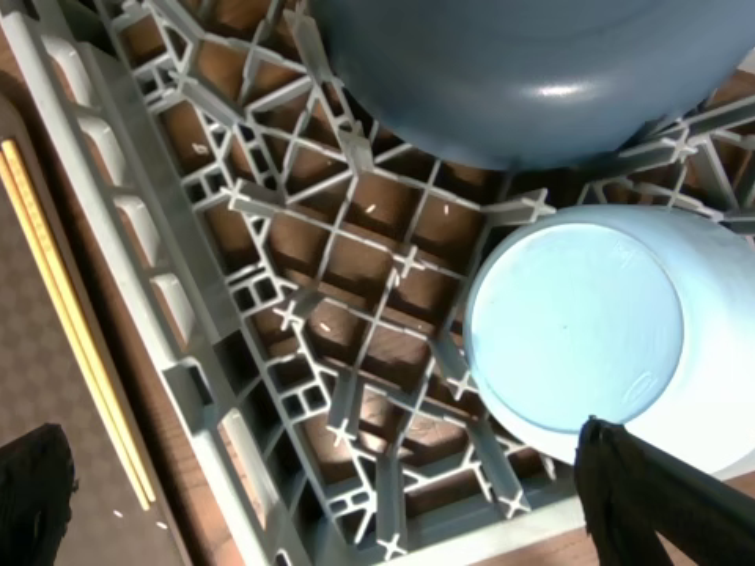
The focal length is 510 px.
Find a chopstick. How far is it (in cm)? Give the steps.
Pixel: (8, 162)
Endpoints: (1, 145), (150, 502)
Apparent span = √((150 - 1)² + (502 - 145)²) = 387 px
Actual span ≈ 24.1 cm
Depth = focal length · actual span / apparent span = 510 · 24.1 / 387 = 31.8 cm
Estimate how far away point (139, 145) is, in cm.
26.1
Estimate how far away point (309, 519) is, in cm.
28.7
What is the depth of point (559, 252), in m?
0.20
